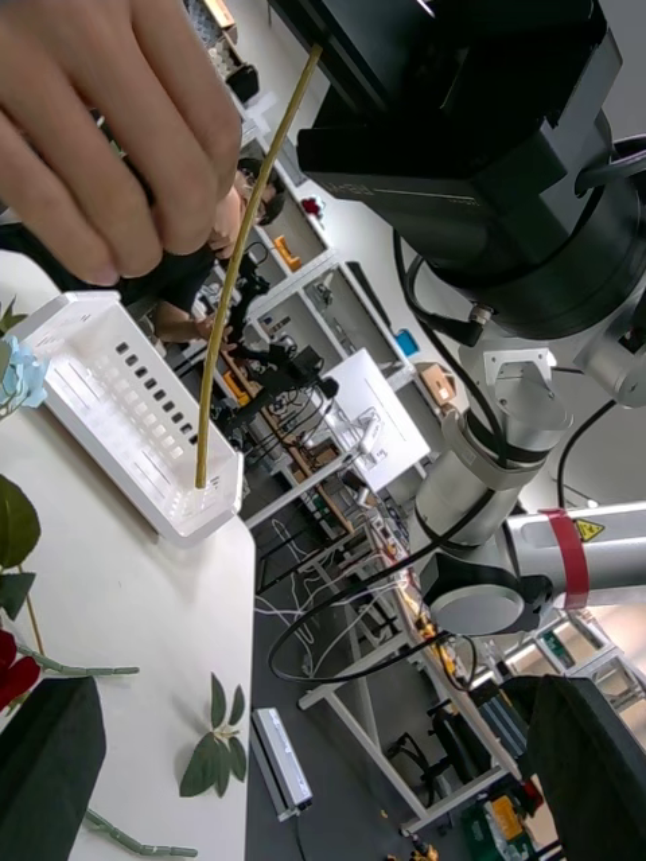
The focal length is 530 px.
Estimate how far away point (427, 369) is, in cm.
514.6
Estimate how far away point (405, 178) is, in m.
0.175
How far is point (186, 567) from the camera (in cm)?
77.6
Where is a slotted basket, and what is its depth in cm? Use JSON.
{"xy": [101, 378], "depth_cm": 89.3}
